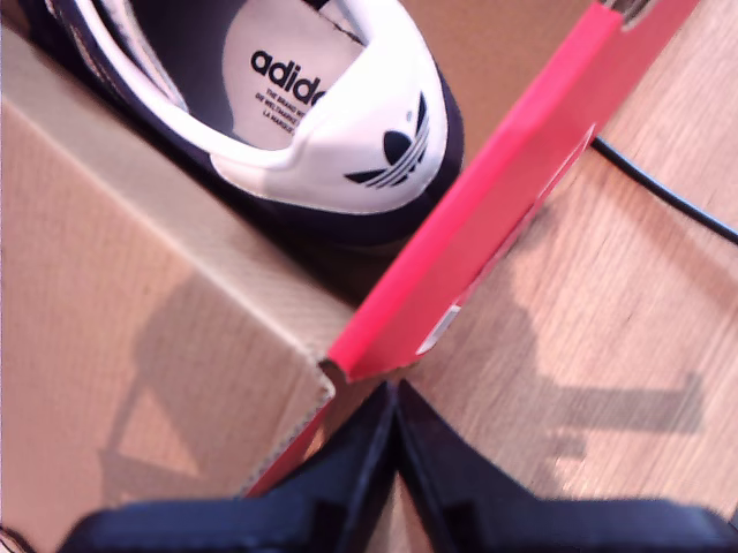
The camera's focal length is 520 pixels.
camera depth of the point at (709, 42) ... 8 inches
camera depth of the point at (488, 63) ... 8 inches
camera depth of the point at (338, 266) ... 8 inches
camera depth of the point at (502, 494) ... 3 inches
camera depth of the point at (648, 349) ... 7 inches
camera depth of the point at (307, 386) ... 4 inches
